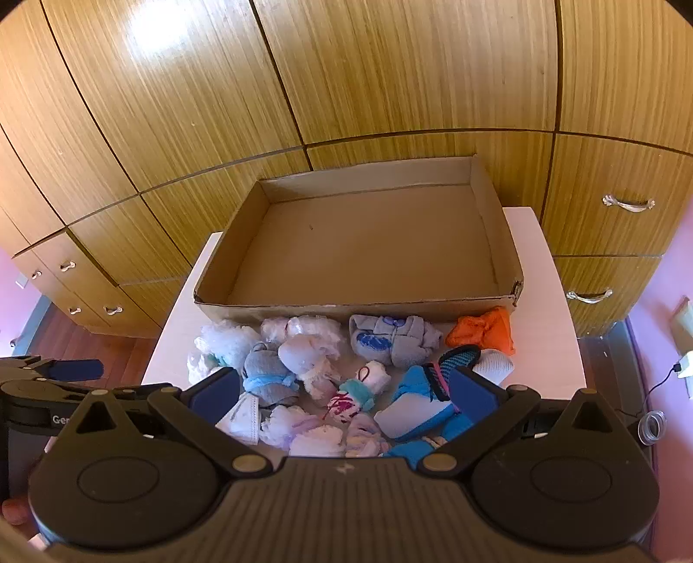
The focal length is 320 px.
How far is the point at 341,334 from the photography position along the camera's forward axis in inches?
10.79

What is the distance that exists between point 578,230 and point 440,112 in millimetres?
315

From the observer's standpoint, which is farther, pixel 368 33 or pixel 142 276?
pixel 142 276

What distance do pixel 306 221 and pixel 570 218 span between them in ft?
1.366

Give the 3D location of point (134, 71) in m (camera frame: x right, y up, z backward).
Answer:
(-0.300, 0.323, -0.289)

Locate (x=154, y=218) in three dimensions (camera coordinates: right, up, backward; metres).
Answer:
(-0.374, 0.159, -0.530)

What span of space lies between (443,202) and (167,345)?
15.42 inches

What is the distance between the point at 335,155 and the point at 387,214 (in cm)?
11.0

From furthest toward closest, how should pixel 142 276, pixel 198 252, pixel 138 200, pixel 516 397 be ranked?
pixel 142 276, pixel 198 252, pixel 138 200, pixel 516 397

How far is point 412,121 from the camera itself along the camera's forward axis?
34.5 centimetres

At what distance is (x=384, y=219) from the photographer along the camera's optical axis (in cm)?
39.0

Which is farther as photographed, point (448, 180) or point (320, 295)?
point (448, 180)

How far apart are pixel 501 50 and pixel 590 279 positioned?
1.577 feet

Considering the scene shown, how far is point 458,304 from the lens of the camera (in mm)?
249

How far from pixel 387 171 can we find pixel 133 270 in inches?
25.94

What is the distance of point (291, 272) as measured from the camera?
36.9cm

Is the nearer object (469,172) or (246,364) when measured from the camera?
(246,364)

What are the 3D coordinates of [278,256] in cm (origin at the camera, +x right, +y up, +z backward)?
(-8.5, 5.5, -39.1)

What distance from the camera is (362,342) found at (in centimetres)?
25.8

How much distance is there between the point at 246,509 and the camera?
4.3 cm

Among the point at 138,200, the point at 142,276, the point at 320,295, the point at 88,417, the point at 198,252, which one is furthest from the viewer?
the point at 142,276

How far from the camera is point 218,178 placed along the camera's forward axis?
44.9 cm

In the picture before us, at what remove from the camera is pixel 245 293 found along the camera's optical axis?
367mm
